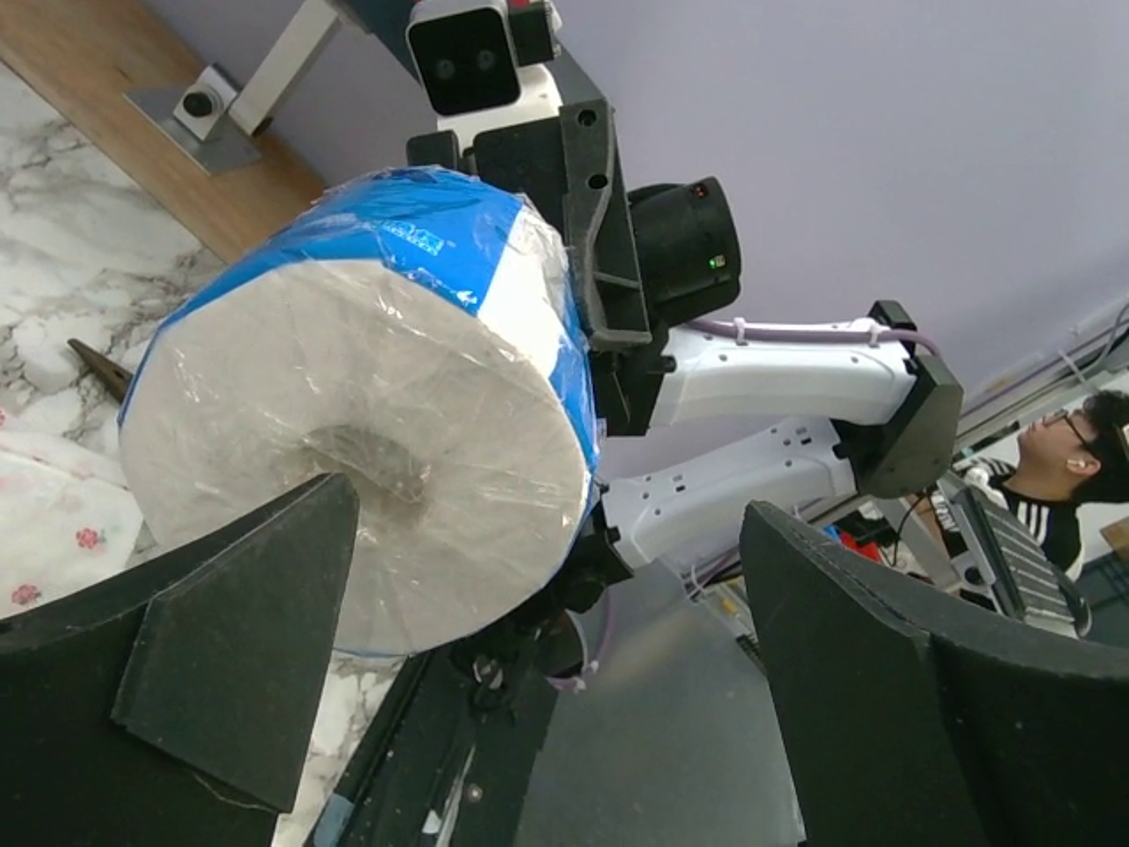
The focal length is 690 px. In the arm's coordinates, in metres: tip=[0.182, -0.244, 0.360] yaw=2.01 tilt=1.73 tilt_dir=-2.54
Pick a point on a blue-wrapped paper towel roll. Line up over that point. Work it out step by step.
Blue-wrapped paper towel roll: at (394, 344)
Spot straight below the gripper: (386, 636)
Error right in the image ~ -0.045 m
Error up in the image ~ 0.015 m
Image right, in the arm's axes = (cos(yaw), sin(yaw)) = (cos(2.01), sin(2.01)) = (-0.425, 0.905)
Image up, in the arm's axes = (-sin(yaw), cos(yaw)) = (-0.905, -0.425)
Move = error right * image right + error up * image up = -0.045 * (-0.425, 0.905) + 0.015 * (-0.905, -0.425) = (0.006, -0.047) m
Target = tip + move = (0.182, -0.244) + (0.006, -0.047) = (0.188, -0.291) m
Length of the move = sqrt(0.006**2 + (-0.047)**2) = 0.047 m
Lined up to begin with (within 0.02 m)? 0.047 >= 0.02, so no
